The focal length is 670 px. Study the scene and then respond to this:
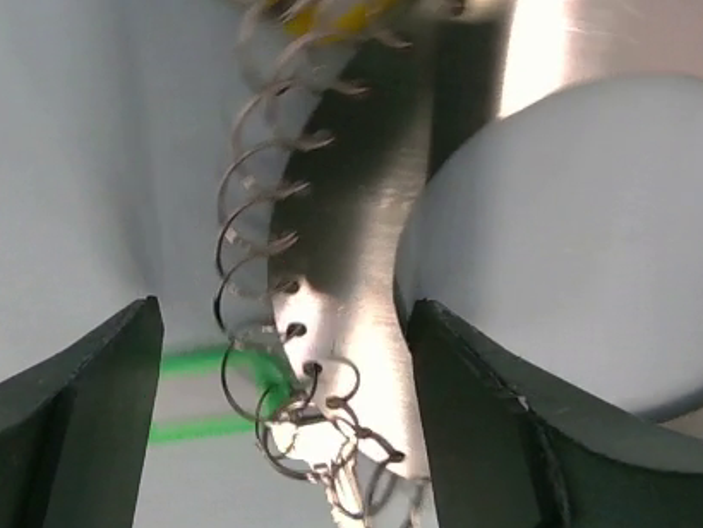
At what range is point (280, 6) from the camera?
0.118m

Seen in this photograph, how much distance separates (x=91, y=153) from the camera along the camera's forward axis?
13.4 cm

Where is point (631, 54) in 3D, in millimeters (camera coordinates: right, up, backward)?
(50, 38, -123)

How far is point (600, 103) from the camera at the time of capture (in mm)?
127

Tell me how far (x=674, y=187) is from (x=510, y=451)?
2.98 inches

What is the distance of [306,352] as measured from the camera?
15.5cm

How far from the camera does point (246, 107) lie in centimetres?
12.8

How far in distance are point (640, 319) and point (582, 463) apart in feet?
0.307

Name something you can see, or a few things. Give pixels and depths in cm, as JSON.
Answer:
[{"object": "green tag", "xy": [201, 396], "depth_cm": 16.6}]

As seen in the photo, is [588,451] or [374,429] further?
[374,429]

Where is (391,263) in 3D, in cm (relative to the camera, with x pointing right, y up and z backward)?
(0.8, 0.0, -14.4)

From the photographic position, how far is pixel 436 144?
13.1 centimetres

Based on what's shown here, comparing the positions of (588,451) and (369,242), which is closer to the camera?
(588,451)

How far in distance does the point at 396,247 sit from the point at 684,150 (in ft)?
0.189

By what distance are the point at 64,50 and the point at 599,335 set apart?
127 mm

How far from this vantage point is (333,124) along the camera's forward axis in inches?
5.05

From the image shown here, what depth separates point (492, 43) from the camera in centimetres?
12.1

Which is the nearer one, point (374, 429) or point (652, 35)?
point (652, 35)
